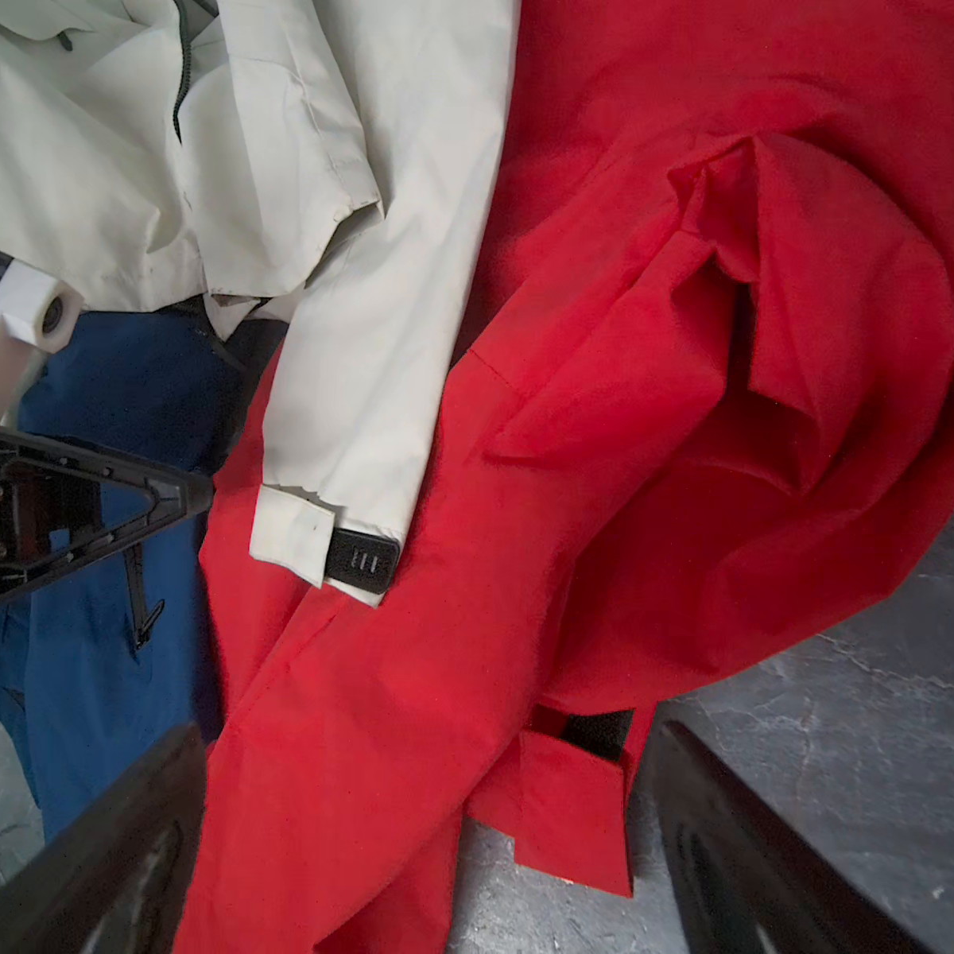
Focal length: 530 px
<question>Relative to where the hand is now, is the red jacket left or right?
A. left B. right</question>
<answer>B</answer>
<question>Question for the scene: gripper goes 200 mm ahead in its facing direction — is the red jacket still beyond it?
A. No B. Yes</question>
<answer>A</answer>
